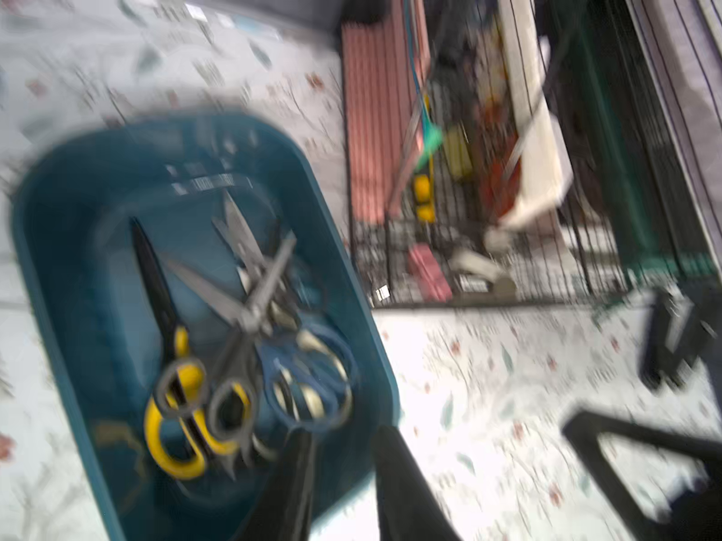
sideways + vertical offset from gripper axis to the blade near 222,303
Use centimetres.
left 8.8 centimetres, down 3.5 centimetres
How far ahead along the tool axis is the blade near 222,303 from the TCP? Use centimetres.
12.9 centimetres
